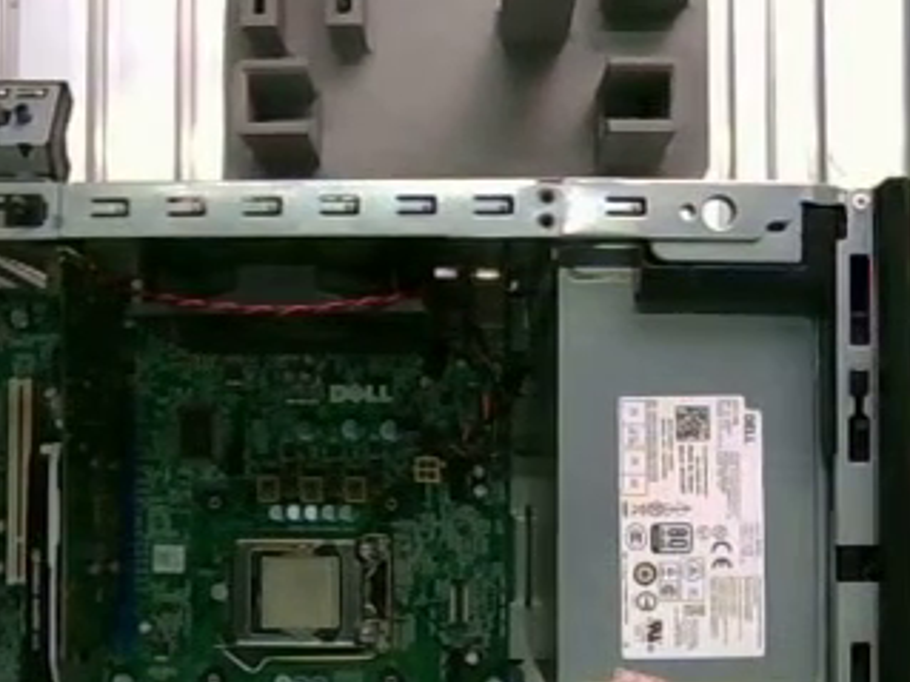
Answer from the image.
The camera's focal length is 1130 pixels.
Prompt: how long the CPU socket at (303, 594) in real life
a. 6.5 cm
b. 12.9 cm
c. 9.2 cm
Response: a

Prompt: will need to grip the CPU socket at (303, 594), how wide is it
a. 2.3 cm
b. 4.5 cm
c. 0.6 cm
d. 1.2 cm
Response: b

